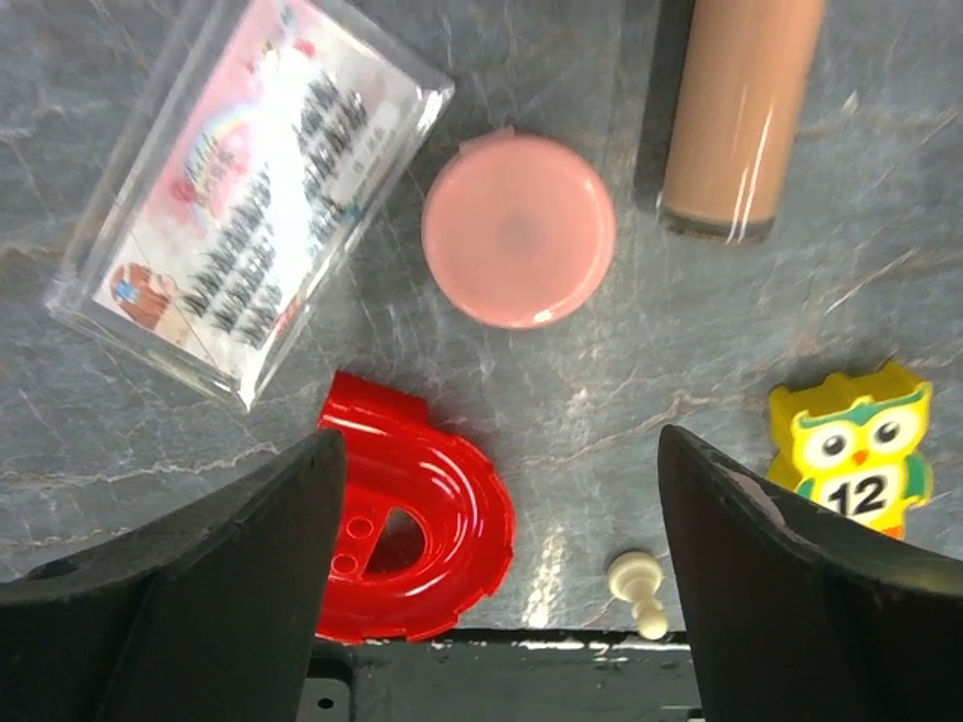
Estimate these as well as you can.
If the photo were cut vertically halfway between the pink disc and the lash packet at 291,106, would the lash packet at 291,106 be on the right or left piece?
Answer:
left
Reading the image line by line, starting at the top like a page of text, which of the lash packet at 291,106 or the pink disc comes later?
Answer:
the pink disc
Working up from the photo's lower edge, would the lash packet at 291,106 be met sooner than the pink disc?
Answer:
no
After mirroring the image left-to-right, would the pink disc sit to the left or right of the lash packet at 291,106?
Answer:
left
